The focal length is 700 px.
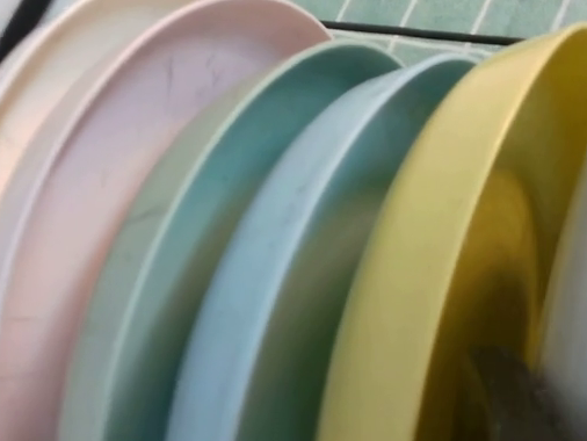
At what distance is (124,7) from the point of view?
0.211 meters

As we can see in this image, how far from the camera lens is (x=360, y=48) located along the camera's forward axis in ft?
0.614

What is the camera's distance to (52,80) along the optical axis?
0.196 m

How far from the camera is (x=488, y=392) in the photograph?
0.097m

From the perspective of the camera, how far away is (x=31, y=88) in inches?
7.56

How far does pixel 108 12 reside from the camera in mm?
207

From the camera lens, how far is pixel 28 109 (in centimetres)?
19.1

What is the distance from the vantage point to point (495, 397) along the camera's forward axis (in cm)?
9.5
